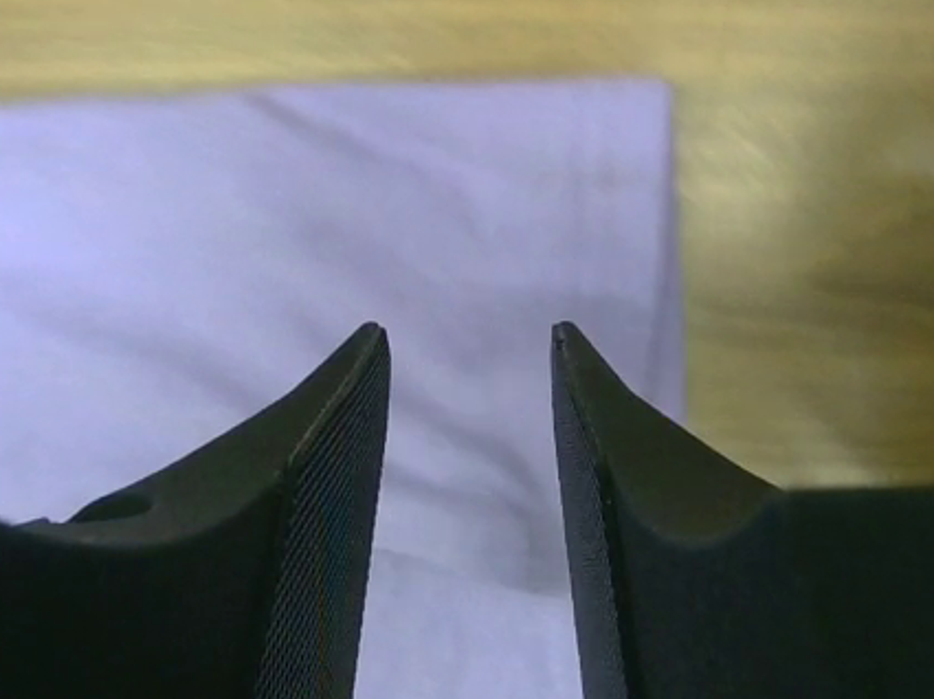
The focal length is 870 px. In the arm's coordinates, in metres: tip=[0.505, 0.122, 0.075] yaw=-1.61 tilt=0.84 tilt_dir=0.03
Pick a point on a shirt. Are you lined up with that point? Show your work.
Shirt: at (234, 225)
Going straight down, the gripper lands at: (495, 303)
Offset right in the picture ≈ -0.064 m
Offset up in the picture ≈ 0.019 m
Picture right, in the arm's axes = (cos(yaw), sin(yaw)) = (cos(-1.61), sin(-1.61)) = (-0.039, -0.999)
Picture up, in the arm's axes = (-sin(yaw), cos(yaw)) = (0.999, -0.039)
Move = offset right × picture right + offset up × picture up = -0.064 × (-0.039, -0.999) + 0.019 × (0.999, -0.039) = (0.021, 0.063) m
Target = tip + move = (0.505, 0.122) + (0.021, 0.063) = (0.526, 0.185) m
Distance to move = √(0.021² + 0.063²) = 0.066 m
Lined up (within 0.02 m)? 0.066 ≥ 0.02, so no
